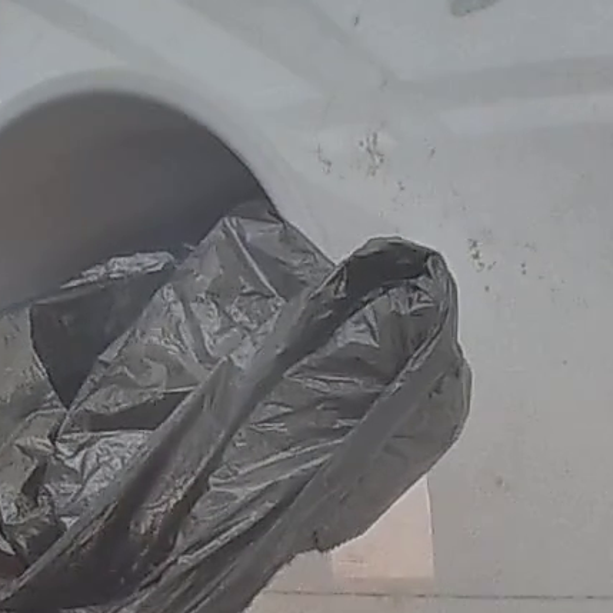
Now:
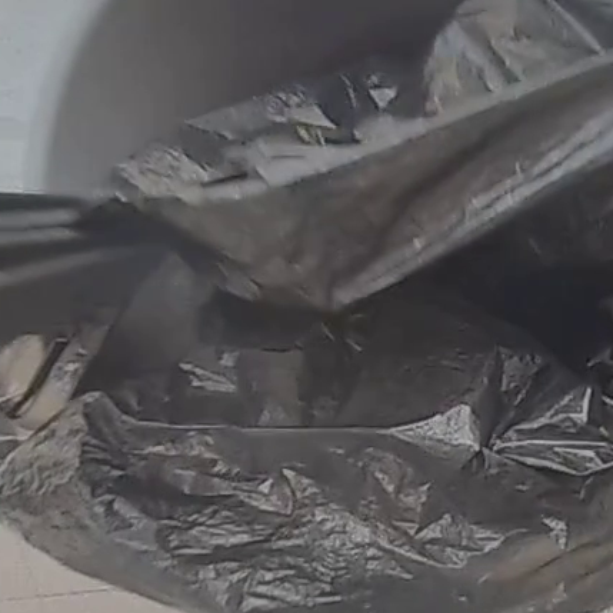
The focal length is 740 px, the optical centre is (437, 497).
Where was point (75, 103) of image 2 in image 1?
out of view
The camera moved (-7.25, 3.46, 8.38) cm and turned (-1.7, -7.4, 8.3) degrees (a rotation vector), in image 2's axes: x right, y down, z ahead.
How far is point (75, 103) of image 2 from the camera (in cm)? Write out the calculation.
In image 1: out of view, so can't triangulate
Depth by eye ≈ 22.3 cm
